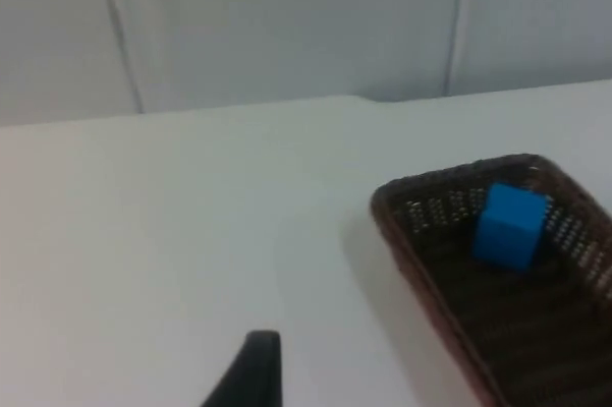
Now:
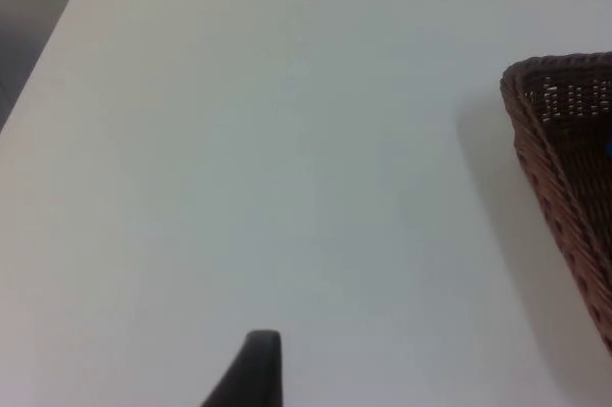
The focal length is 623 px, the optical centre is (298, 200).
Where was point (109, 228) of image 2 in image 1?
out of view
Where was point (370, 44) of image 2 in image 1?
[251, 176]
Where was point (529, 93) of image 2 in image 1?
[395, 213]
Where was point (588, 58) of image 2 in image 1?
[440, 174]
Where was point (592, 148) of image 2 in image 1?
[459, 251]
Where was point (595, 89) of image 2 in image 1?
[452, 198]
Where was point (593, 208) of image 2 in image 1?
[469, 308]
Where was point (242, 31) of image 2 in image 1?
[128, 178]
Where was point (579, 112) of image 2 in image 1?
[443, 220]
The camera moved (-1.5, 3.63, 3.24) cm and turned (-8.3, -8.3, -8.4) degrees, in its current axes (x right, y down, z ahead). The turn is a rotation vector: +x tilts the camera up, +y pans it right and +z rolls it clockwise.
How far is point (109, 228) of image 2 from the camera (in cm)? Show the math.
Match in image 1: out of view, so can't triangulate
Depth by eye ≈ 49.8 cm
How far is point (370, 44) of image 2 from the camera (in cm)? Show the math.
Match in image 1: (251, 176)
Lens distortion: small
Without the rotation = (251, 176) rotated by (8.3, 8.3, 8.4) degrees = (352, 85)
Shift in y = 85 − 44 = 41 px
Pixels from centre = 85 − 200 = -115 px
Depth = (focal length × move down − pixels from centre × move ahead) / shift = (623 × 3.63 − (-115) × 3.24) / 41 = (2261.49 − (-372.6)) / 41 = 2634.09 / 41 = 64.2 cm
